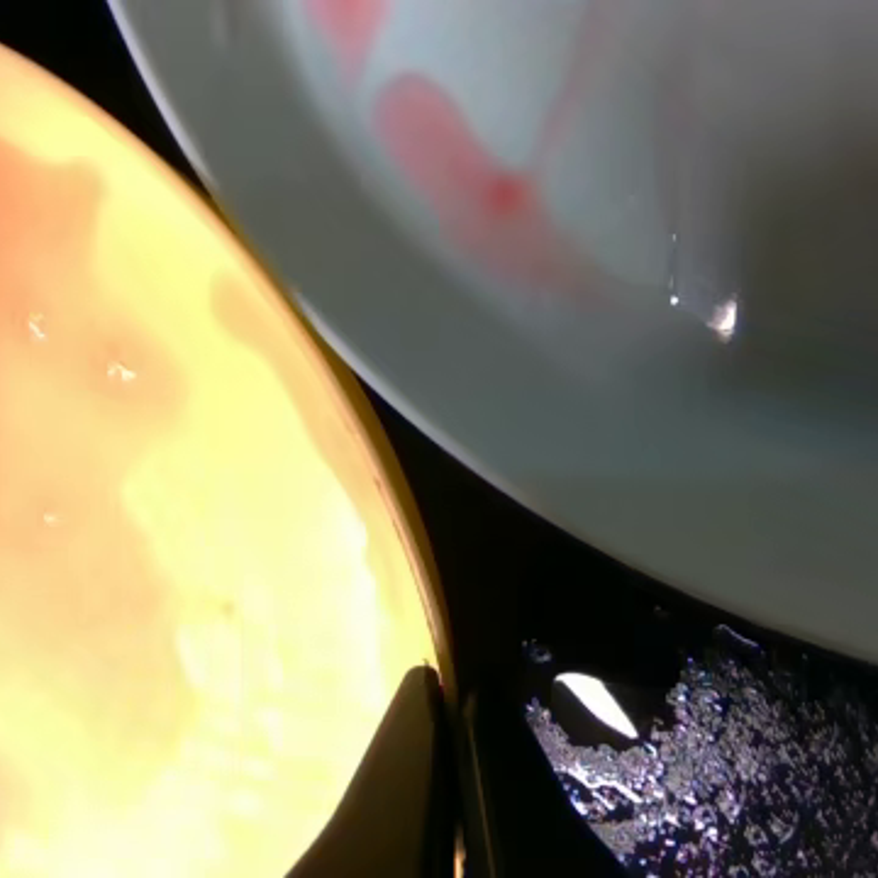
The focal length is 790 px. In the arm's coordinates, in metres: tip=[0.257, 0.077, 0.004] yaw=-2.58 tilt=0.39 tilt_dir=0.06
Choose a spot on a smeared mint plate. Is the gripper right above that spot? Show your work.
Smeared mint plate: pixel (830, 315)
Where the gripper would land: (473, 658)
Gap right in the image ≈ 0.039 m
Gap up in the image ≈ 0.050 m
Image right, in the arm's axes = (cos(yaw), sin(yaw)) = (cos(-2.58), sin(-2.58)) = (-0.846, -0.533)
Image up, in the arm's axes = (-sin(yaw), cos(yaw)) = (0.533, -0.846)
Move = gap right · image right + gap up · image up = 0.039 · (-0.846, -0.533) + 0.050 · (0.533, -0.846) = (-0.006, -0.063) m
Goal = tip + move = (0.257, 0.077) + (-0.006, -0.063) = (0.251, 0.014) m
Distance to move = √((-0.006)² + (-0.063)²) = 0.063 m
Lined up (within 0.02 m)? 0.063 ≥ 0.02, so no
